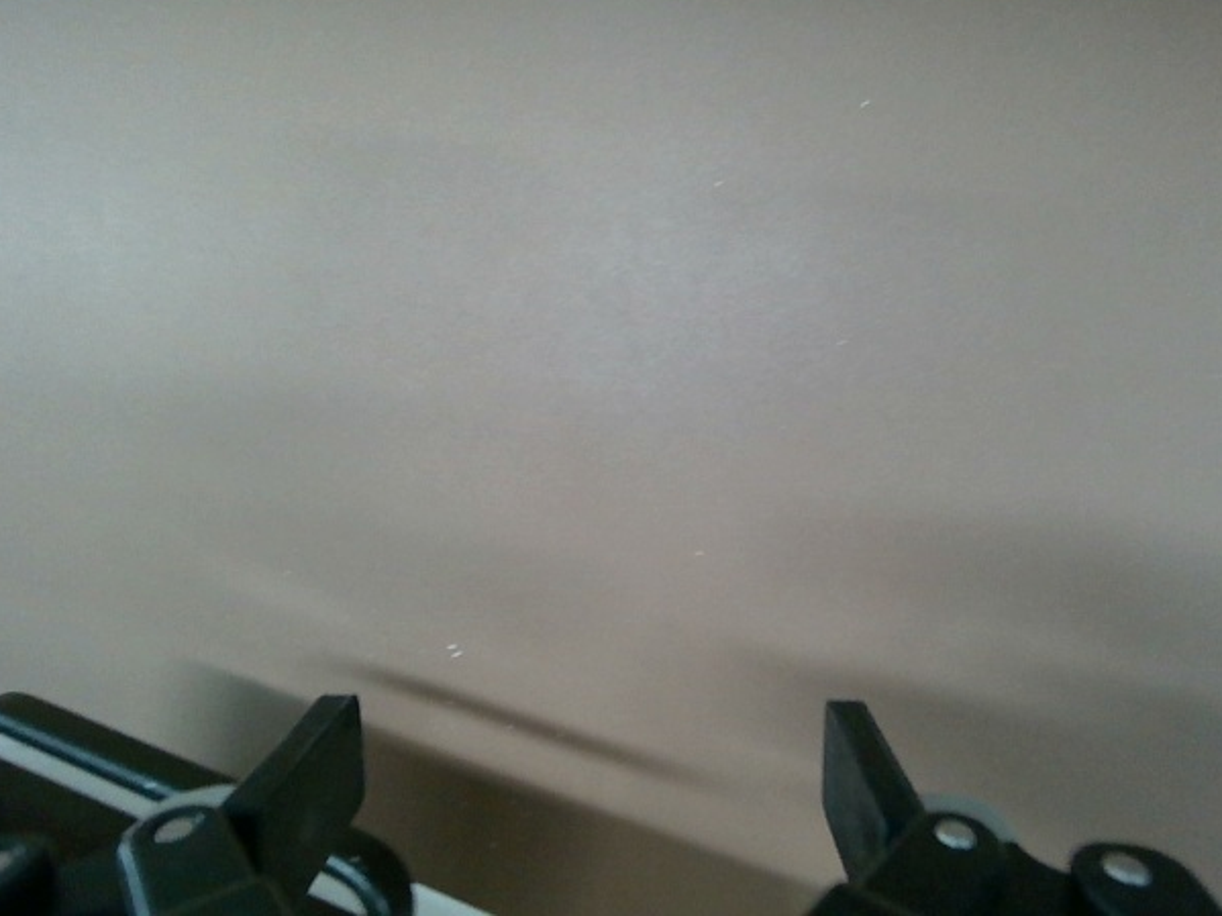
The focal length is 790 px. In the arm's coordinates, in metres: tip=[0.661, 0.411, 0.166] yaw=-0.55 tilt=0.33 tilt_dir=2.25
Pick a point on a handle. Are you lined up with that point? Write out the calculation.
Handle: at (84, 741)
Going straight down, the gripper lands at: (745, 573)
Gap right in the picture ≈ -0.180 m
Gap up in the picture ≈ -0.035 m
Picture right, in the arm's axes = (cos(yaw), sin(yaw)) = (cos(-0.55), sin(-0.55)) = (0.853, -0.523)
Picture up, in the arm's axes = (-sin(yaw), cos(yaw)) = (0.523, 0.853)
Move = gap right × picture right + gap up × picture up = -0.180 × (0.853, -0.523) + (-0.035) × (0.523, 0.853) = (-0.172, 0.064) m
New position = tip + move = (0.661, 0.411) + (-0.172, 0.064) = (0.489, 0.475) m
Length of the move = √((-0.172)² + 0.064²) = 0.184 m
Lined up (within 0.02 m)? 0.184 ≥ 0.02, so no
